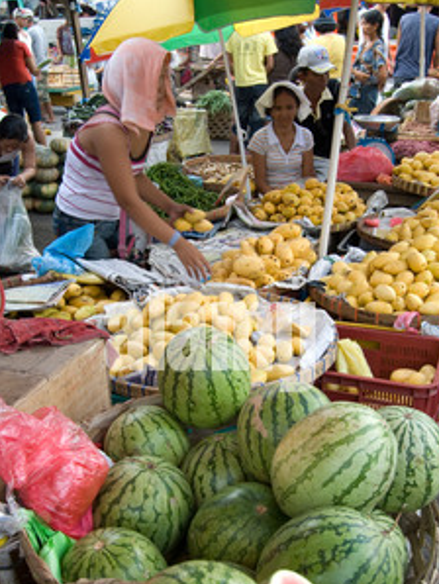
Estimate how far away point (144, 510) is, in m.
1.836
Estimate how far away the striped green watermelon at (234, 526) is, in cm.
167.9
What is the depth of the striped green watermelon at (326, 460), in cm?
156.6
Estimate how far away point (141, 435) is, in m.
2.092
